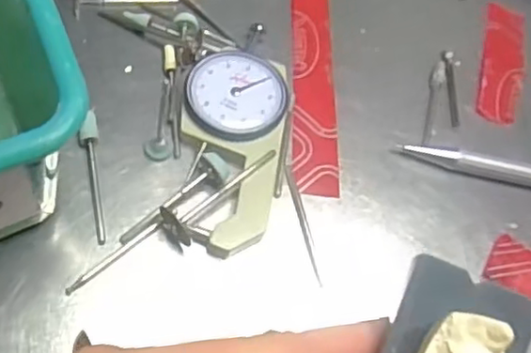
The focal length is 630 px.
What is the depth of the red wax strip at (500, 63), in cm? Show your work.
Edges: (508, 8), (495, 123)
Actual size ≈ 4.8 cm
Size in the image = √((508 - 495)² + (123 - 8)²) = 116 px
Depth = focal length · actual size / size in the image = 630 · 4.8 / 116 = 26.1 cm
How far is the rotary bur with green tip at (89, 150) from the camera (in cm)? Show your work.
Edges: (88, 110), (99, 245)
Actual size ≈ 4.7 cm
Size in the image = √((99 - 88)² + (245 - 110)²) = 135 px
Depth = focal length · actual size / size in the image = 630 · 4.7 / 135 = 21.9 cm
